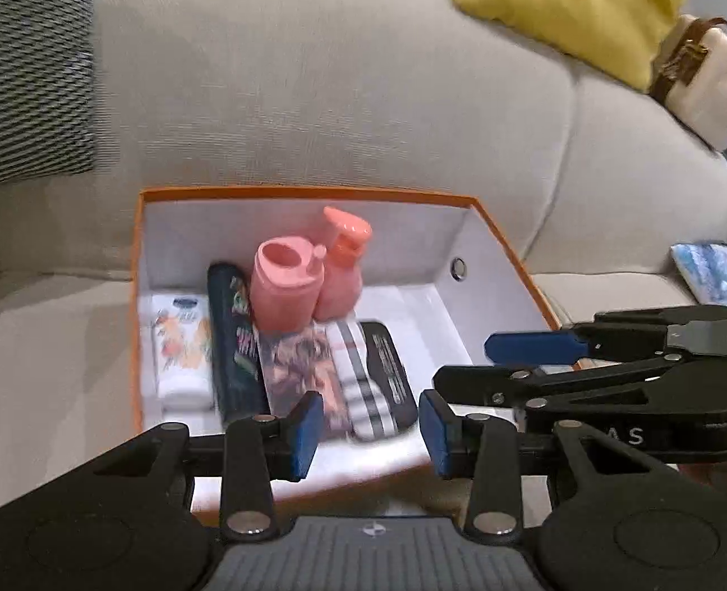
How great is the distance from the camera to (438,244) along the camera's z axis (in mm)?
415

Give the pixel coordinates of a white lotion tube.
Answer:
[179, 347]

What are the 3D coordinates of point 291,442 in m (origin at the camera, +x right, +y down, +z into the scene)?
(-0.017, 0.035, 0.096)

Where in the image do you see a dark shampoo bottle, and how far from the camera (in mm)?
[233,352], 292 mm

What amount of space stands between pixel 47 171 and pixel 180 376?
0.203m

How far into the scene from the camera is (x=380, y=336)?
1.195 ft

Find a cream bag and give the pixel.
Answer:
(708,76)

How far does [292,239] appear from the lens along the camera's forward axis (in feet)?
1.091

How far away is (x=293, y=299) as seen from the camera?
31.7cm

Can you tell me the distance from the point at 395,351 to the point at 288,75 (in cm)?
25.6

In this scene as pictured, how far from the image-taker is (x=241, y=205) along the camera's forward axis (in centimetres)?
30.6

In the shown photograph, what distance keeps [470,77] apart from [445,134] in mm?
69

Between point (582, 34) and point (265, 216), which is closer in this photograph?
point (265, 216)

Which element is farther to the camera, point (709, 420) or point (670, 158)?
point (670, 158)

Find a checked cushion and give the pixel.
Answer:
(8, 65)

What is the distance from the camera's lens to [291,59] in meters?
0.316

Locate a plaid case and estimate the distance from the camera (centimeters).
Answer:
(371, 375), 33.4 centimeters

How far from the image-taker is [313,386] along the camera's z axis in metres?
0.310

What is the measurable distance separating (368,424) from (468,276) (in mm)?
181

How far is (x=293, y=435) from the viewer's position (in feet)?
0.324

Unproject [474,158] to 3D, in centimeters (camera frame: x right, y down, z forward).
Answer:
(12.1, -15.0, 43.3)

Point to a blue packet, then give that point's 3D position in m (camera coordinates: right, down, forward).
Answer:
(719,273), at (0.697, -0.045, 0.603)

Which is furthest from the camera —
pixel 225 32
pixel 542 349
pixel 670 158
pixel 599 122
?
pixel 670 158
